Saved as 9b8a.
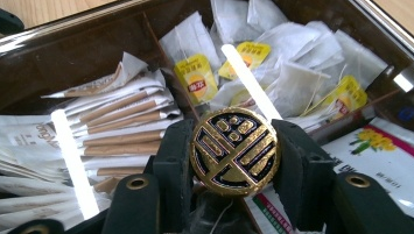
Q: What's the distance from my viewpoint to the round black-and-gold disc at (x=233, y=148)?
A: 8.6 cm.
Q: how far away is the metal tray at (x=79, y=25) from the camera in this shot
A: 16.2 cm.
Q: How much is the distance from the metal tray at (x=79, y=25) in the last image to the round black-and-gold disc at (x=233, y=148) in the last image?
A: 13.6 cm.
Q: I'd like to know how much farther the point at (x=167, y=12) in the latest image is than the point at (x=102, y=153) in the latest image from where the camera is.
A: 4.4 cm.
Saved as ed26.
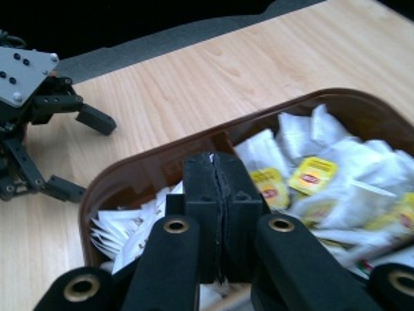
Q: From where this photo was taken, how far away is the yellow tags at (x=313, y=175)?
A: 22.9 cm.
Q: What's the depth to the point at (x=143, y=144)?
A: 31.6 cm.
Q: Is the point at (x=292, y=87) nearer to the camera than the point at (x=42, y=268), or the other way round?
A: The point at (x=42, y=268).
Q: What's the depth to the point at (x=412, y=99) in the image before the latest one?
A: 14.9 cm.
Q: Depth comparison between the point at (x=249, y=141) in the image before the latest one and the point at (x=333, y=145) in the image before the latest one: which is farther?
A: The point at (x=333, y=145) in the image before the latest one.
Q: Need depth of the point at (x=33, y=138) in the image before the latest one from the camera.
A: 14.9 cm.
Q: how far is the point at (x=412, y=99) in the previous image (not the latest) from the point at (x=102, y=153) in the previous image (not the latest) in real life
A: 18.2 cm.
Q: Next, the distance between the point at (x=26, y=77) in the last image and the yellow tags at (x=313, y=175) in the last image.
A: 22.7 cm.
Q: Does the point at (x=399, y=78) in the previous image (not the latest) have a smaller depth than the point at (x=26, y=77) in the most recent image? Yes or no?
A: Yes.
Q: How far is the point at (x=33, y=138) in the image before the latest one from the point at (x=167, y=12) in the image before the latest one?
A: 11.8 cm.
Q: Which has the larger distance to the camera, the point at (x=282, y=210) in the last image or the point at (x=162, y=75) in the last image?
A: The point at (x=162, y=75) in the last image.
